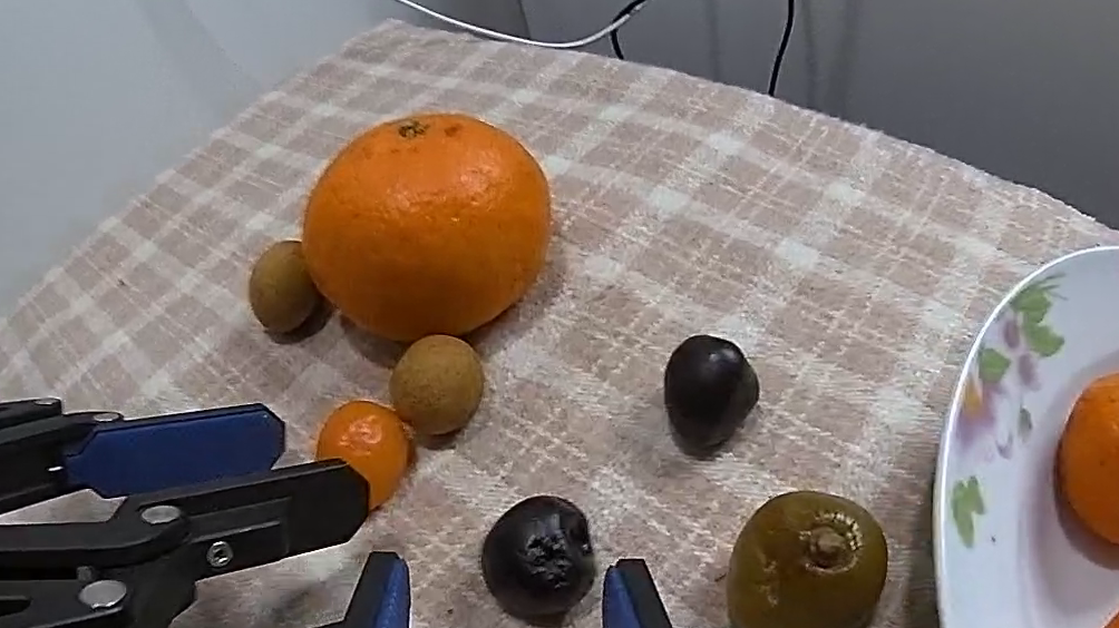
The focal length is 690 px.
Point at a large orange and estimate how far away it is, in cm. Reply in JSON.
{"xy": [428, 219], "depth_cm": 17.0}
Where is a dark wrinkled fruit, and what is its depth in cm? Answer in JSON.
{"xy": [539, 546], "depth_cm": 13.8}
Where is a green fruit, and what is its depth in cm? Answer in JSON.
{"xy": [813, 561], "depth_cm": 11.3}
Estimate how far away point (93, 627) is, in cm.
7.8
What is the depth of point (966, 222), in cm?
18.6
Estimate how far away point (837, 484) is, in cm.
14.8
